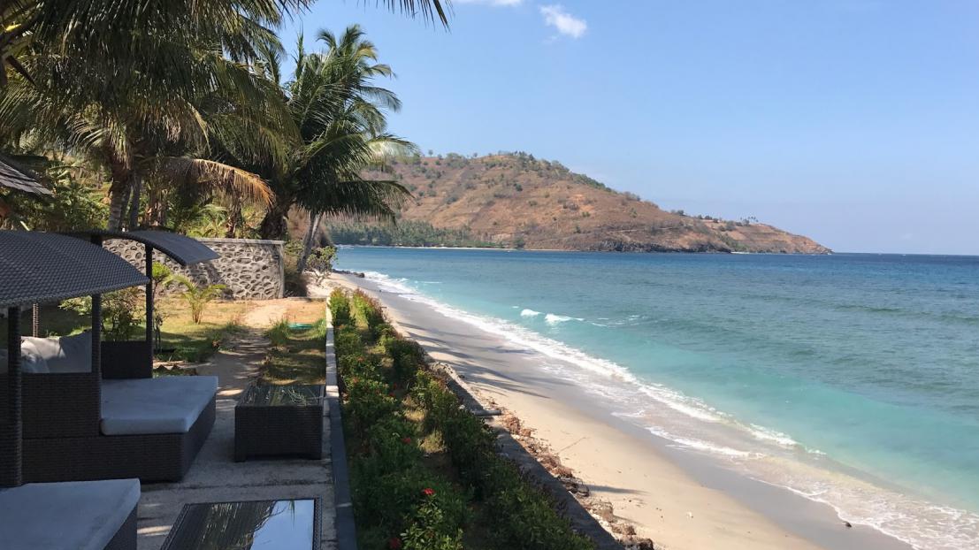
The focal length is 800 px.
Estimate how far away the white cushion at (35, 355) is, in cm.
593.4
